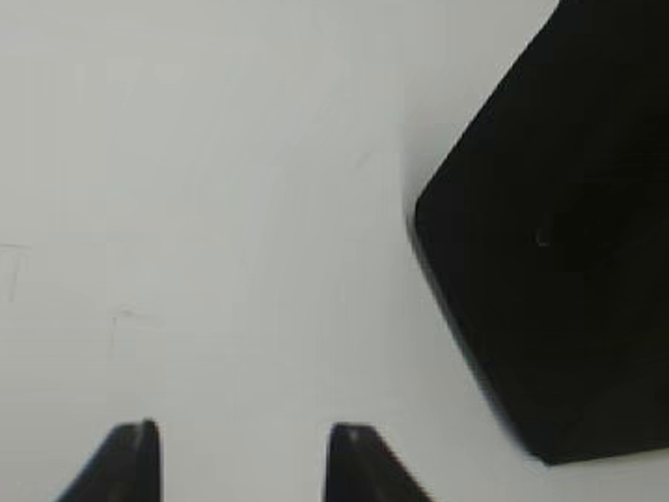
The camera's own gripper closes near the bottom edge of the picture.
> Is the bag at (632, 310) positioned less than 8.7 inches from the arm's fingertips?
no
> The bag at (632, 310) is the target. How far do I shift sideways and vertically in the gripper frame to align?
right 6.0 inches, down 3.0 inches
